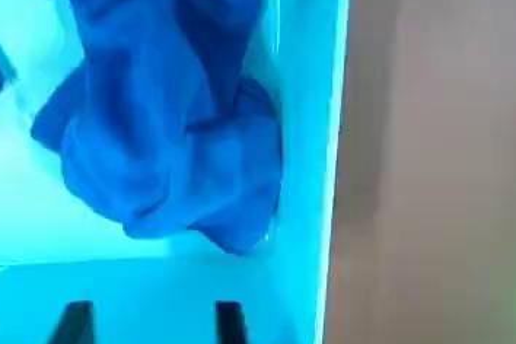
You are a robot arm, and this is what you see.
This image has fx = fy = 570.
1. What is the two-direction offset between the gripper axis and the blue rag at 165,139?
0.4 cm left and 3.3 cm up.
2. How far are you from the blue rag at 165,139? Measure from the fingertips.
14.0 cm.
